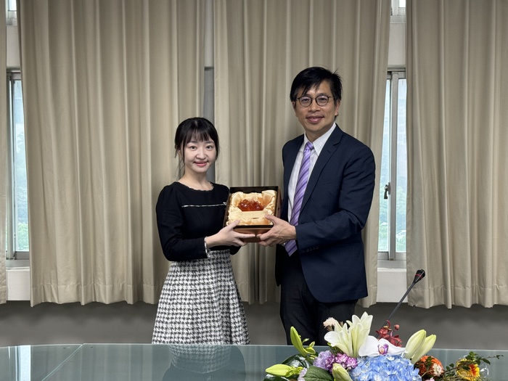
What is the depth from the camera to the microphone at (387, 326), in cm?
139.3
